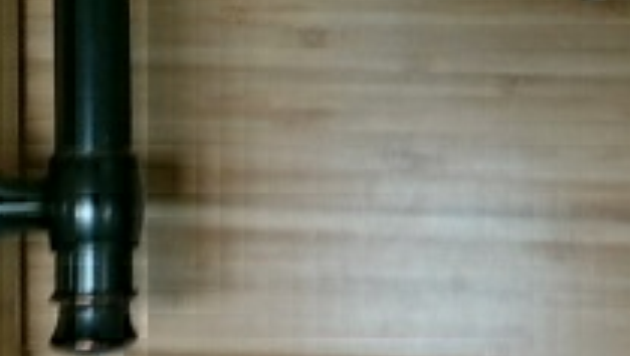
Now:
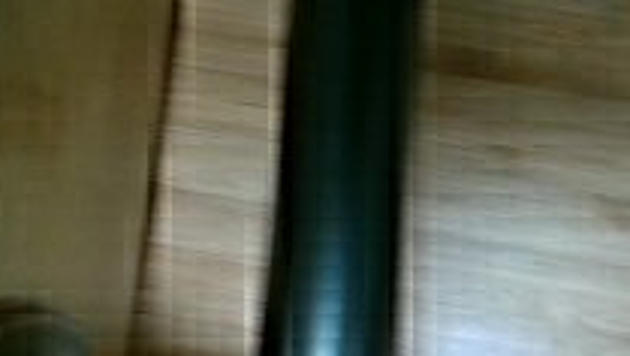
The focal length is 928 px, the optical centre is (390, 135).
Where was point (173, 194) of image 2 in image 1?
[34, 62]
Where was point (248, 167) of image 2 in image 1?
hidden
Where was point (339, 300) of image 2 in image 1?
[96, 92]
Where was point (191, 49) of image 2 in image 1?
out of view
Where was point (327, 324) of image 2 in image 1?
[91, 104]
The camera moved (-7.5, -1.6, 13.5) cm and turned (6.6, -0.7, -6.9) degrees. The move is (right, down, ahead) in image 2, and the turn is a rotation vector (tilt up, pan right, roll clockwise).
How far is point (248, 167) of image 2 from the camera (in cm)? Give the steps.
Match in image 1: hidden, so can't triangulate
Depth ≈ 21.4 cm
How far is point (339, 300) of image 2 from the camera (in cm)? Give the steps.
Match in image 1: (96, 92)
Lens distortion: small
Corrected for the turn = (96, 92) rotated by (-6.6, 0.7, 6.9) degrees = (109, 165)
Parallax in x = 109 - 339 = -230 px
Pixels from centre = 109 - 390 = -281 px
Depth = (focal length * move right - pixels from centre * move ahead) / parallax = (928 * (-7.5) - (-281) * 13.5) / (-230) = (-6960 - (-3793.5)) / (-230) = -3166.5 / (-230) = 13.8 cm
